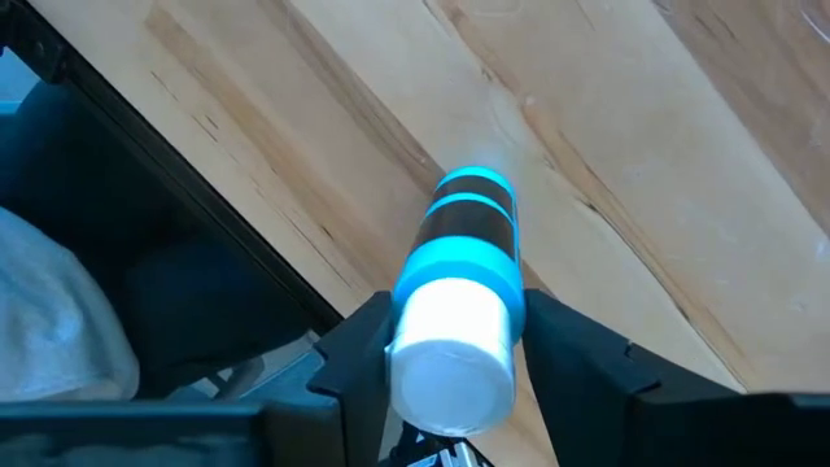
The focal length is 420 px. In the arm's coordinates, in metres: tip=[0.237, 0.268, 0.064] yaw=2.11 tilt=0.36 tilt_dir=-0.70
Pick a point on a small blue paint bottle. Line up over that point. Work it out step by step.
Small blue paint bottle: pixel (457, 305)
Going straight down, the gripper lands at: (463, 305)
Offset right in the picture ≈ 0.002 m
Offset up in the picture ≈ 0.013 m
Picture right, in the arm's axes = (cos(yaw), sin(yaw)) = (cos(2.11), sin(2.11)) = (-0.513, 0.858)
Picture up, in the arm's axes = (-sin(yaw), cos(yaw)) = (-0.858, -0.513)
Move = offset right * picture right + offset up * picture up = 0.002 * (-0.513, 0.858) + 0.013 * (-0.858, -0.513) = (-0.012, -0.005) m
Target = tip + move = (0.237, 0.268) + (-0.012, -0.005) = (0.225, 0.263) m
Length of the move = sqrt((-0.012)^2 + (-0.005)^2) = 0.013 m
Already lined up (within 0.02 m)? 0.013 < 0.02, so yes
